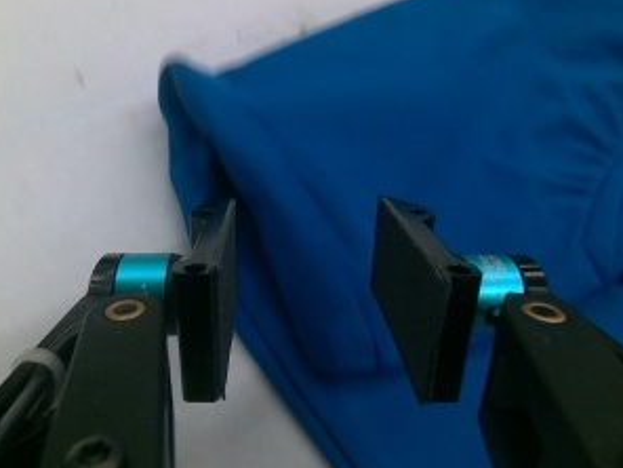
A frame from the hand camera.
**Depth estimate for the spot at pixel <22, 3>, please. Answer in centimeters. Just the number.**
16.6

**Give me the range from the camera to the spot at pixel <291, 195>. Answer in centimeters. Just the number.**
13.1

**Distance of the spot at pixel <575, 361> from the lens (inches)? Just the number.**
2.6

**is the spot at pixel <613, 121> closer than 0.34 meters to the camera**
yep

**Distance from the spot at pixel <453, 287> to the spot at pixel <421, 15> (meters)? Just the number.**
0.181

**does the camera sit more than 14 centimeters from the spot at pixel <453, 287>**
nope

